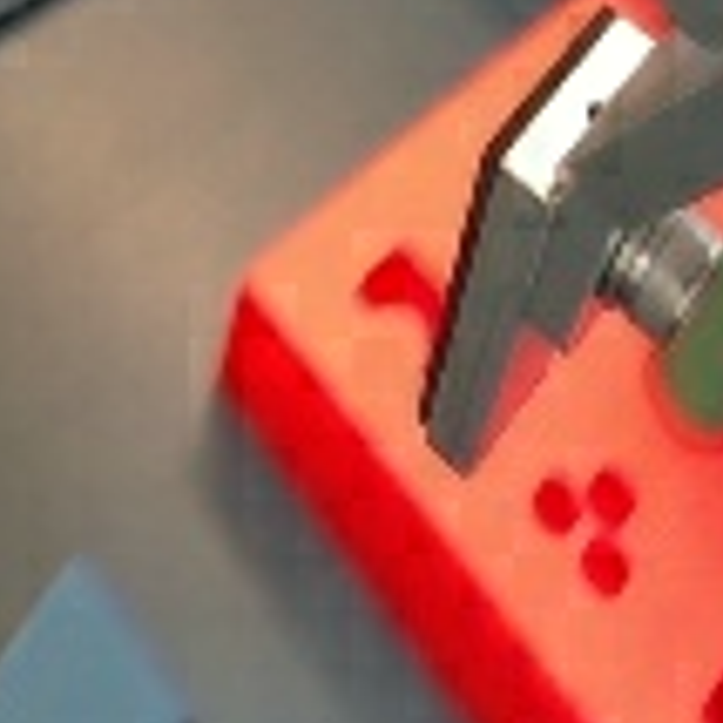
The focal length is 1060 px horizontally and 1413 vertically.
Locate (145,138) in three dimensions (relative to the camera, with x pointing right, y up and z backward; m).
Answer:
(-0.092, 0.071, -0.440)

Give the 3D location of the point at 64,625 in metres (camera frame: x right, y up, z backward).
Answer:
(-0.068, -0.046, -0.236)

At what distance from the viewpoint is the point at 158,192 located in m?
0.429

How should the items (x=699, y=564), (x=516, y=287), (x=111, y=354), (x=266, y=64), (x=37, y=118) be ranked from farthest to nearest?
1. (x=266, y=64)
2. (x=37, y=118)
3. (x=111, y=354)
4. (x=699, y=564)
5. (x=516, y=287)

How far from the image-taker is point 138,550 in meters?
0.360

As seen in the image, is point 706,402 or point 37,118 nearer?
point 706,402

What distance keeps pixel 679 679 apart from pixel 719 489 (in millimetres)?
59

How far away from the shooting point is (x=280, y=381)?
0.371 meters

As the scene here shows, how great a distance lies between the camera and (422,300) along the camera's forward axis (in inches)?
15.36

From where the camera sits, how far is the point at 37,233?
1.321 ft

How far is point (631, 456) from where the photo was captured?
0.376 metres

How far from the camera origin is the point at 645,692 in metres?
0.337

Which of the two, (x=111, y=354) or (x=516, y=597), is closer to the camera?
(x=516, y=597)

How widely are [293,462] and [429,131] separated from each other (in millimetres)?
111

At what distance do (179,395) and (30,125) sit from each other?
11.4cm

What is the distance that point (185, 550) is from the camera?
36.5 cm

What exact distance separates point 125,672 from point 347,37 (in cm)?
32.1

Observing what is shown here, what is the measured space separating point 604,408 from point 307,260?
108mm

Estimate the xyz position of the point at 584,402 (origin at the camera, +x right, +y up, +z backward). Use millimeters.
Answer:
(74, -10, -379)

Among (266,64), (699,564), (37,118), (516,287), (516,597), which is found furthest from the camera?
(266,64)

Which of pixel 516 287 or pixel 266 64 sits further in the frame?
pixel 266 64

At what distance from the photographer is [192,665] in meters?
0.349

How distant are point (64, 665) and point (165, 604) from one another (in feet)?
0.396
